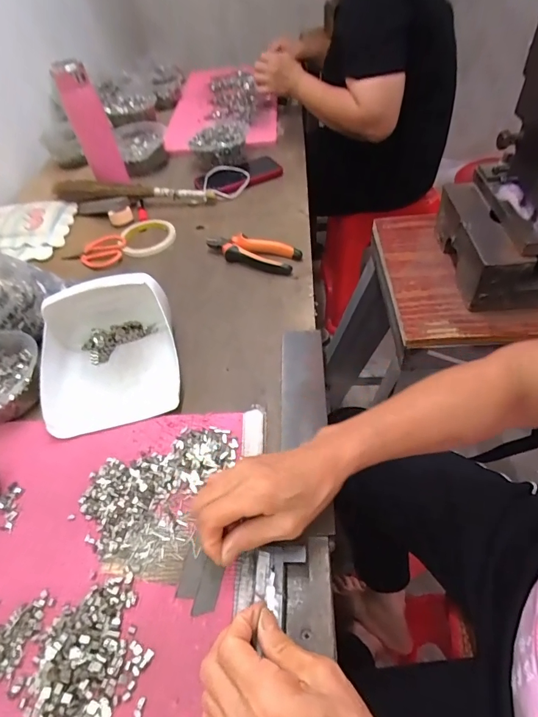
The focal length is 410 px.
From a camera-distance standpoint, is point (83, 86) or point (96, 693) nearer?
point (96, 693)

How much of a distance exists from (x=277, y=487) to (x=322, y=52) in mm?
1452

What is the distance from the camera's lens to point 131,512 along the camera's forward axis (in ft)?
1.243

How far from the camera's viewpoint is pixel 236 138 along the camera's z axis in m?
0.831

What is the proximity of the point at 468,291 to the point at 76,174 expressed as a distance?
861mm

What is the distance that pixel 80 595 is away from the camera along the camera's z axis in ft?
1.113

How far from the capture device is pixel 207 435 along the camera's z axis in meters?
0.420

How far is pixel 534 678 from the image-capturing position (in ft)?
1.134

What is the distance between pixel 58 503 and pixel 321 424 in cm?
27.1

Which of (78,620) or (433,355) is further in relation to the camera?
(433,355)

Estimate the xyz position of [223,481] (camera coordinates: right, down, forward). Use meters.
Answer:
(-0.036, 0.097, 0.323)

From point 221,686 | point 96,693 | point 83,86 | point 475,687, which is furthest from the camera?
point 83,86

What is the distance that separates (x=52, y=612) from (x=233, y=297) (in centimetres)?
40.4

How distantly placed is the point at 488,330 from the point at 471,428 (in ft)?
0.730

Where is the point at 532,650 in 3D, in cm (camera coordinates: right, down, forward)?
(23.0, 25.6, 35.8)

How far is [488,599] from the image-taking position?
500mm

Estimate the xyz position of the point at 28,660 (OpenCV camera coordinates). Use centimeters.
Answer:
(-18.4, 23.2, 31.4)

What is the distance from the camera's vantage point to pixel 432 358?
56.9 cm

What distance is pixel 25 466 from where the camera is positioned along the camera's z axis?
0.423 meters

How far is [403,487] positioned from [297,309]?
0.291 m

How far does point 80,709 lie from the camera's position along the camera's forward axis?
290mm

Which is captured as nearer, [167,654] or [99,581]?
[167,654]

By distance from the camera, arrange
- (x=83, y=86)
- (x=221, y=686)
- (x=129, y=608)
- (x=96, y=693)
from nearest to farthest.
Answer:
(x=221, y=686), (x=96, y=693), (x=129, y=608), (x=83, y=86)
